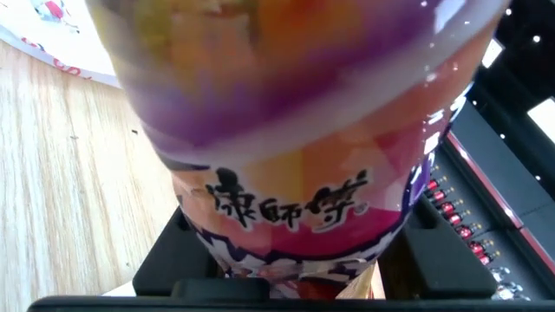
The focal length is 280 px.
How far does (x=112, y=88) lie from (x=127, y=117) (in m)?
0.032

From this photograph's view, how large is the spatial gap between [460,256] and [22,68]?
10.18 inches

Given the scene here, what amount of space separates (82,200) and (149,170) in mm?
72

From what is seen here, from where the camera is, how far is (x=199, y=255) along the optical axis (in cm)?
7.2

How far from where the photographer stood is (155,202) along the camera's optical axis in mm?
227

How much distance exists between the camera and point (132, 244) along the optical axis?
0.185m

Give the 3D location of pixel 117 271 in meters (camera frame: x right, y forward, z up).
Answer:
(-0.094, 0.166, -0.068)

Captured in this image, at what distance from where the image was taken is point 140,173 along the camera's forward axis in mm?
230

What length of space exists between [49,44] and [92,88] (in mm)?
74

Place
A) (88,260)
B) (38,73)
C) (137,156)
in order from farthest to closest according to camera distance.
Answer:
(137,156)
(38,73)
(88,260)

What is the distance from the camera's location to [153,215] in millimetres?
217

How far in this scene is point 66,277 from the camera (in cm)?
14.1

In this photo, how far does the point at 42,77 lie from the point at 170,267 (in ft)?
0.677

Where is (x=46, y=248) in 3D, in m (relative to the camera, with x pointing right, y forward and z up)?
(-0.115, 0.140, -0.046)

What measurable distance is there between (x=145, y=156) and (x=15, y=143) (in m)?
0.096

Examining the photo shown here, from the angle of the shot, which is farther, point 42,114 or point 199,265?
point 42,114

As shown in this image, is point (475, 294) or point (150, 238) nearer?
point (475, 294)

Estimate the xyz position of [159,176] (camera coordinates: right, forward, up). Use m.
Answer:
(-0.103, 0.248, -0.017)

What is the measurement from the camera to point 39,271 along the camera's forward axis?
133 mm

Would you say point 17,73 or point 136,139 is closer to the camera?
point 17,73

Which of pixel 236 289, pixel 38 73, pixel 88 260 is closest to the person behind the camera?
pixel 236 289

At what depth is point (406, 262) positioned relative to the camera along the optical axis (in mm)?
73

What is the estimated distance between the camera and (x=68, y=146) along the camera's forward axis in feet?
0.605
